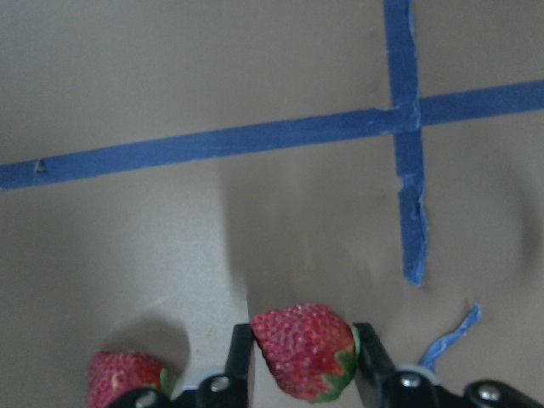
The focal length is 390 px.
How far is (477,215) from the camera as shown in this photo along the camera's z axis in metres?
0.148

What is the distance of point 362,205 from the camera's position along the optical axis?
15.0 centimetres

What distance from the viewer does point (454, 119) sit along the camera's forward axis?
0.142 m

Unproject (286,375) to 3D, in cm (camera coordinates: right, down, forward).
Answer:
(0.4, 5.8, 13.4)

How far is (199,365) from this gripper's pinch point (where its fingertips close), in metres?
0.045

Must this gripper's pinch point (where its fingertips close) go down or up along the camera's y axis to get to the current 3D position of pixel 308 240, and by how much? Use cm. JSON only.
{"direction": "up", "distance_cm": 4.4}

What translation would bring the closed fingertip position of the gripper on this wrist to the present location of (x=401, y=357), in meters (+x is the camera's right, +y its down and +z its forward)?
(0.040, 0.004, 0.000)

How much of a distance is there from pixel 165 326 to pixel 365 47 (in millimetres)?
134

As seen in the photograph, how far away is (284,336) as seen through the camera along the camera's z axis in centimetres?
13.9

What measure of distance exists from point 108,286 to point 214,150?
7.2 centimetres

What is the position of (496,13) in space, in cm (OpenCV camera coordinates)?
(7.7, -6.6, 13.5)

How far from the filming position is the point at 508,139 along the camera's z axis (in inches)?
5.61

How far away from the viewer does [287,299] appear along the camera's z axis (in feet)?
0.520

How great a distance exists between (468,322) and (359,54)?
0.112 metres

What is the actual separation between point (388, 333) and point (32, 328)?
0.150m

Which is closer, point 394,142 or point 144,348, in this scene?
point 394,142

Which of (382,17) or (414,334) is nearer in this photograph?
(382,17)

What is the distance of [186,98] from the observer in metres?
0.146

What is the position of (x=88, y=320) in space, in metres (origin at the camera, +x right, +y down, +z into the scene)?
(-0.078, 0.049, 0.166)

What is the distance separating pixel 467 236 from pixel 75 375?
0.568 feet

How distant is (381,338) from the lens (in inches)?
6.29

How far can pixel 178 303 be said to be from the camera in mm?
162

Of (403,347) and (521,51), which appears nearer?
(521,51)

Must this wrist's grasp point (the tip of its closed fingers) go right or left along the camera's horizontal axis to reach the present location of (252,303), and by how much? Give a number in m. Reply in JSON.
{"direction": "left", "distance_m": 0.021}

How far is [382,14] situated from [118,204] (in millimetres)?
120
